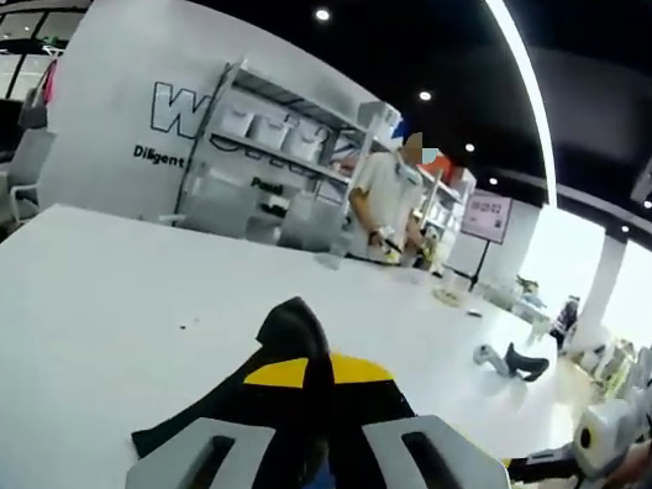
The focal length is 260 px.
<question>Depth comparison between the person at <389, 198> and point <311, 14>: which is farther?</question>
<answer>point <311, 14></answer>
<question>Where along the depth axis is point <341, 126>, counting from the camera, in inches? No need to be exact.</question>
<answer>108 in</answer>
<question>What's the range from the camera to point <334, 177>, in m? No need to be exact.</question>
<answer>2.51 m</answer>
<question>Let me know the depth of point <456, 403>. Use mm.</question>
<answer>411 mm</answer>
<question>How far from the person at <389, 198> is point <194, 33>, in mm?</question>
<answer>2452 mm</answer>
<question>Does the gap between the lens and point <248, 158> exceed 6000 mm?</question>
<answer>no</answer>
